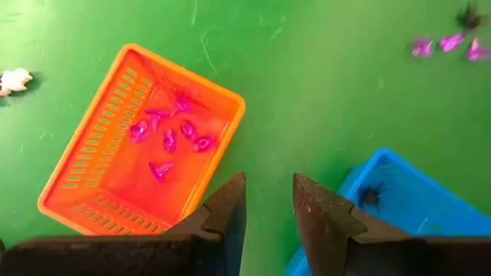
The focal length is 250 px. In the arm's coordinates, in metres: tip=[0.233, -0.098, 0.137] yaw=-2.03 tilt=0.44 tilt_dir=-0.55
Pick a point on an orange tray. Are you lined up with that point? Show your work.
Orange tray: pixel (85, 162)
Spot straight below the gripper: (252, 171)
Error right in the picture ≈ -0.147 m
Error up in the picture ≈ 0.010 m
Picture right, in the arm's axes = (cos(yaw), sin(yaw)) = (cos(-2.03), sin(-2.03)) = (-0.443, -0.896)
Picture up, in the arm's axes = (-sin(yaw), cos(yaw)) = (0.896, -0.443)
Move = error right × picture right + error up × picture up = -0.147 × (-0.443, -0.896) + 0.010 × (0.896, -0.443) = (0.074, 0.127) m
Target = tip + move = (0.233, -0.098) + (0.074, 0.127) = (0.307, 0.029) m
Length of the move = √(0.074² + 0.127²) = 0.147 m
Lined up (within 0.02 m)? 0.147 ≥ 0.02, so no
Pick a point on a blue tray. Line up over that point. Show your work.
Blue tray: pixel (430, 200)
Spot straight below the gripper: (252, 171)
Error right in the picture ≈ 0.150 m
Error up in the picture ≈ -0.024 m
Picture right, in the arm's axes = (cos(yaw), sin(yaw)) = (cos(-2.03), sin(-2.03)) = (-0.443, -0.896)
Picture up, in the arm's axes = (-sin(yaw), cos(yaw)) = (0.896, -0.443)
Move = error right × picture right + error up × picture up = 0.150 × (-0.443, -0.896) + (-0.024) × (0.896, -0.443) = (-0.088, -0.124) m
Target = tip + move = (0.233, -0.098) + (-0.088, -0.124) = (0.145, -0.222) m
Length of the move = √((-0.088)² + (-0.124)²) = 0.152 m
Lined up before the move (within 0.02 m)? 0.152 ≥ 0.02, so no
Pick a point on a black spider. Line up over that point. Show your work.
Black spider: pixel (372, 195)
Spot straight below the gripper: (252, 171)
Error right in the picture ≈ 0.118 m
Error up in the picture ≈ -0.023 m
Picture right, in the arm's axes = (cos(yaw), sin(yaw)) = (cos(-2.03), sin(-2.03)) = (-0.443, -0.896)
Picture up, in the arm's axes = (-sin(yaw), cos(yaw)) = (0.896, -0.443)
Move = error right × picture right + error up × picture up = 0.118 × (-0.443, -0.896) + (-0.023) × (0.896, -0.443) = (-0.073, -0.096) m
Target = tip + move = (0.233, -0.098) + (-0.073, -0.096) = (0.160, -0.194) m
Length of the move = √((-0.073)² + (-0.096)²) = 0.121 m
Lined up before the move (within 0.02 m)? 0.121 ≥ 0.02, so no
